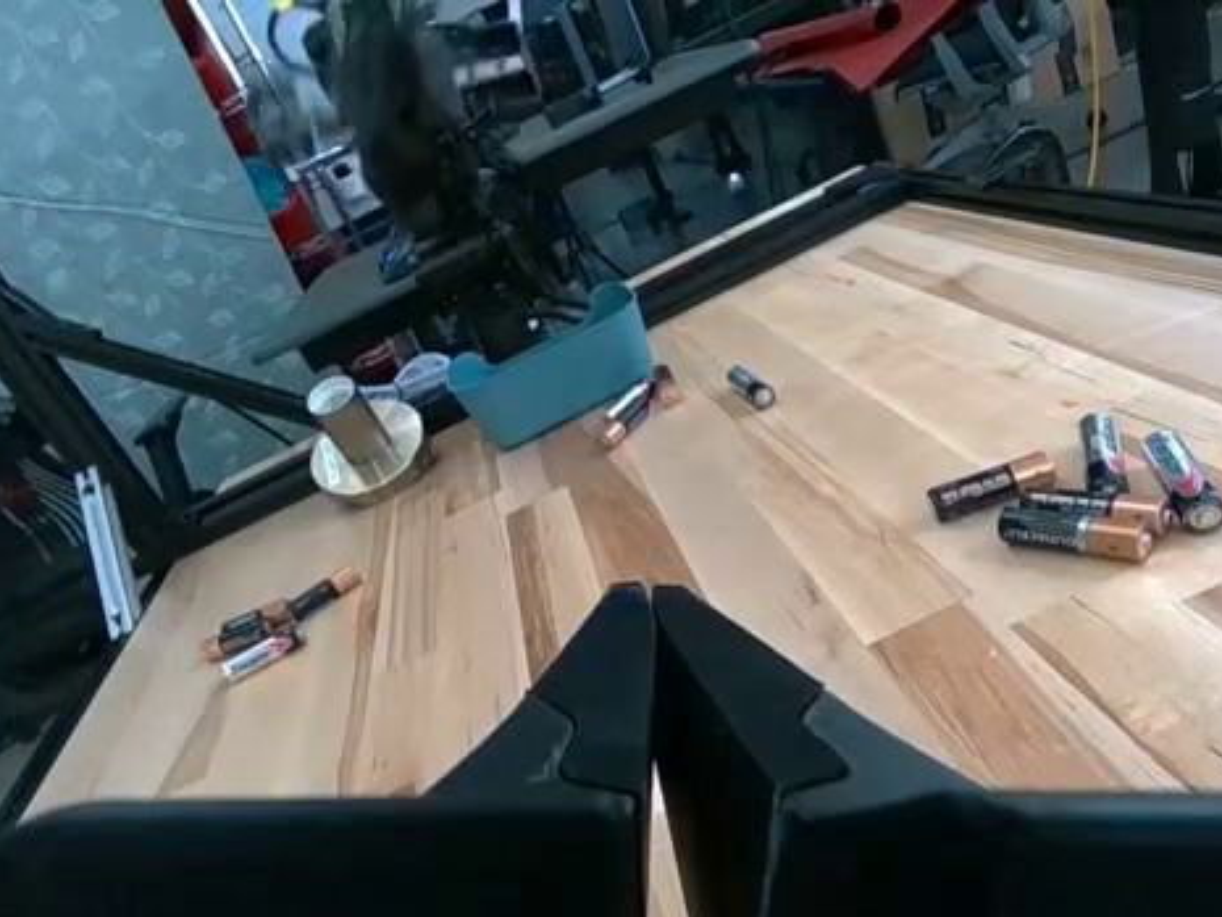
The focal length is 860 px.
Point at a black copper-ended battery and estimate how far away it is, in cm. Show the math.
Location: (978, 490)
Edge pixels: (932, 506), (1051, 467)
Apparent size = √((1051 − 932)² + (506 − 467)²) = 125 px
Real size ≈ 4.9 cm
Depth = focal length × real size ÷ apparent size = 860 × 4.9 ÷ 125 = 33.7 cm
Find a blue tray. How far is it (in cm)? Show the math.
Location: (558, 379)
Edge pixels: (466, 412), (642, 323)
Apparent size = √((642 − 466)² + (412 − 323)²) = 197 px
Real size ≈ 14.1 cm
Depth = focal length × real size ÷ apparent size = 860 × 14.1 ÷ 197 = 61.6 cm
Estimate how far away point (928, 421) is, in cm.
42.9
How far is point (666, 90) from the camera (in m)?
1.076
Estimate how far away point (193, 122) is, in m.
2.029
